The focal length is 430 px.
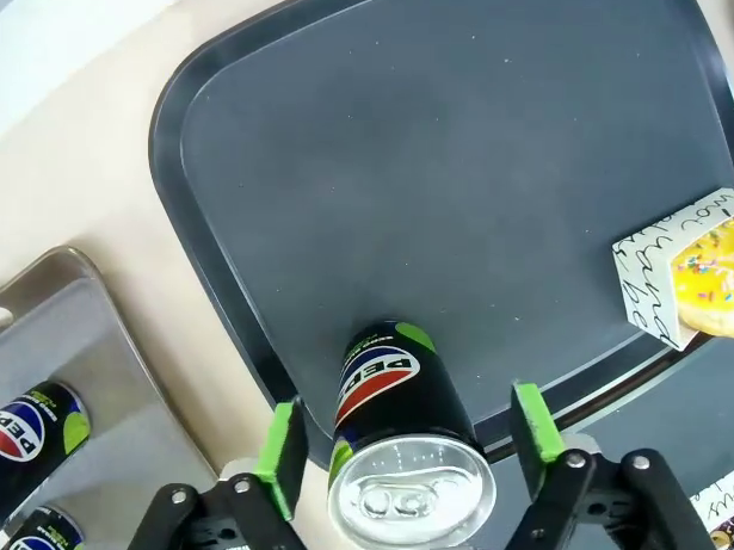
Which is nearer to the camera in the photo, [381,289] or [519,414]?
[519,414]

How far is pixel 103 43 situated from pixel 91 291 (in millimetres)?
149

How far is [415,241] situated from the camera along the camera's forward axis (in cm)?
22.0

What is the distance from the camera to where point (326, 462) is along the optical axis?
0.243 meters

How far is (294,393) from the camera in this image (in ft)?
0.774

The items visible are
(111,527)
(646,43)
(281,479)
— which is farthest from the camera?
(111,527)

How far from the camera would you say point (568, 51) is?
0.654 ft

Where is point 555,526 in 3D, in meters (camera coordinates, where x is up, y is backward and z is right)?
(-0.049, -0.068, 0.037)

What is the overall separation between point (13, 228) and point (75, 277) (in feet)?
0.214

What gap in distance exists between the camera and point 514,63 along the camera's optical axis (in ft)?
0.660

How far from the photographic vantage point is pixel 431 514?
11.7cm

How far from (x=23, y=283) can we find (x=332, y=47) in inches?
8.87

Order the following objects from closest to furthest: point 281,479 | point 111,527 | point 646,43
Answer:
point 281,479, point 646,43, point 111,527

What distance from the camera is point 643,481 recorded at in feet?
0.249

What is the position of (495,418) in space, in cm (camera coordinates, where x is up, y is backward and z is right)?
(-8.6, -24.1, 7.7)

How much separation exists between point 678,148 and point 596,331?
5.01 inches

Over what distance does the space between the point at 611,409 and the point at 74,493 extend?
403 mm

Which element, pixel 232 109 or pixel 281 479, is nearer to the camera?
pixel 281 479

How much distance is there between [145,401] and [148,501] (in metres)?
0.087

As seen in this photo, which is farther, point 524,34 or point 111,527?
point 111,527

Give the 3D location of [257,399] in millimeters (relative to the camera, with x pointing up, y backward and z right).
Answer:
(-72, -239, -65)

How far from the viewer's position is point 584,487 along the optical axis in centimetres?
7.8

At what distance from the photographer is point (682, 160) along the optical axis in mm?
211
